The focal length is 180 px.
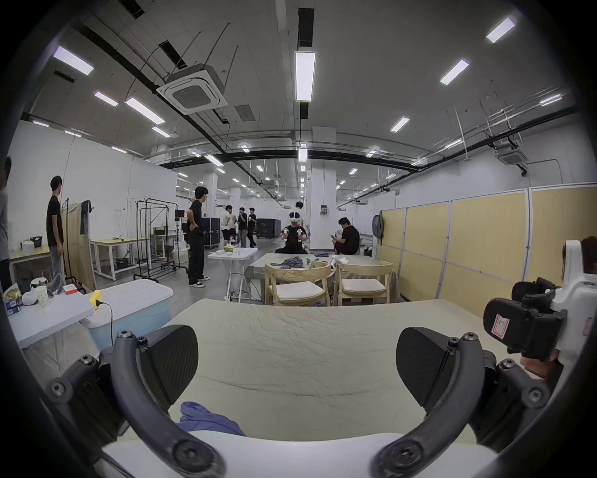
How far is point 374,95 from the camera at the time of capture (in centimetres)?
402.5

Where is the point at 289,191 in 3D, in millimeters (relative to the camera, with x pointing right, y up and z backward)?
(-473, 2399, -8500)

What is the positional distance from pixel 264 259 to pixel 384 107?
6.278 metres

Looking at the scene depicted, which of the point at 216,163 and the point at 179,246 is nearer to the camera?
the point at 179,246

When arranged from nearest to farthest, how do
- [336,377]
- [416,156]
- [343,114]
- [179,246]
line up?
[336,377] < [179,246] < [343,114] < [416,156]

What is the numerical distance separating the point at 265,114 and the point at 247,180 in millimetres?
3675

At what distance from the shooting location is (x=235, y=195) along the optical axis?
8.200 metres

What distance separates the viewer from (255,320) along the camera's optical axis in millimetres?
961

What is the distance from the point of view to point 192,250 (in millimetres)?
2689

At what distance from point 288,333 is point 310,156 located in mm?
6415

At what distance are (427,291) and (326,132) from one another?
23.393 ft

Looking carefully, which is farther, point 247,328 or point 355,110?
point 355,110

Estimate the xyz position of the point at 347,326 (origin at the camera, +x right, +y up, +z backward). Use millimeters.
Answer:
(280, -496, -914)

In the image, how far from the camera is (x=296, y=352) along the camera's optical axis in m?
0.694

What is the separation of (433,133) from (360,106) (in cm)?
353.2

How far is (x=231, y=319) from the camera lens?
0.939 metres

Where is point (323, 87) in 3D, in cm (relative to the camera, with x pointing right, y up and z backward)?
(74.9, 464.6, -406.1)

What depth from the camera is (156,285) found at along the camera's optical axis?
88.6 cm

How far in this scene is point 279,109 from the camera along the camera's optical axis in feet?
17.410

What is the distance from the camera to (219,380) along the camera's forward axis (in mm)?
476

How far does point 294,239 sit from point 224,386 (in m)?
2.930

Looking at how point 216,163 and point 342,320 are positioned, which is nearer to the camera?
point 342,320

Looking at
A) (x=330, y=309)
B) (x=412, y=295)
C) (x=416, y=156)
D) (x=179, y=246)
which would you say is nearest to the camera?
(x=330, y=309)
